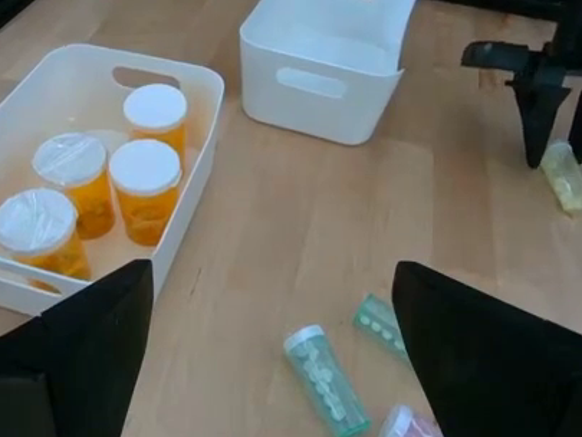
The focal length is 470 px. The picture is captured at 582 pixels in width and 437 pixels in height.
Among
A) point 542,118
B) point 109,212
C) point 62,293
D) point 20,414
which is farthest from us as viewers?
point 542,118

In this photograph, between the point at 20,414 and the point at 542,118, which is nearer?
the point at 20,414

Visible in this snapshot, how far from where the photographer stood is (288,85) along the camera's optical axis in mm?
397

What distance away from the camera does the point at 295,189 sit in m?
0.390

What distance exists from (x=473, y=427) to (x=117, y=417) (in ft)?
0.204

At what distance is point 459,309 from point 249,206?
29.4cm

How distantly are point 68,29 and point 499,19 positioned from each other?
0.540 metres

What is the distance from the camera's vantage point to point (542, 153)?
433 mm

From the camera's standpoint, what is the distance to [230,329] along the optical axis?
30.1 cm

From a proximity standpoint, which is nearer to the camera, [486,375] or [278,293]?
[486,375]

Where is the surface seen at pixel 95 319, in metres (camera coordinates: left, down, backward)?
(0.032, 0.017, -0.072)

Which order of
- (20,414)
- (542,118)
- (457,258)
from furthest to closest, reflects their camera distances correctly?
(542,118)
(457,258)
(20,414)

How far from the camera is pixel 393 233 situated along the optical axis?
0.376 metres

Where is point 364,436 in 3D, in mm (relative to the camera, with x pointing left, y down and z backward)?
(-41, 124, -274)

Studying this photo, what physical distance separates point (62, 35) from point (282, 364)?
0.433m

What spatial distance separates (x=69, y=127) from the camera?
0.363 m

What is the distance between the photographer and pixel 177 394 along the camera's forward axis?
26.9 cm

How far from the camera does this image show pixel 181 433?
256mm

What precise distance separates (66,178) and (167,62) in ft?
0.411

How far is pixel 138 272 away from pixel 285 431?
0.676ft

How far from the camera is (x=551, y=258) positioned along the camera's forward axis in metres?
0.385

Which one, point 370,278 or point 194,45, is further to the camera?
point 194,45

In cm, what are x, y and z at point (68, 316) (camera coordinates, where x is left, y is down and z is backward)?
(3.7, 1.6, -7.3)
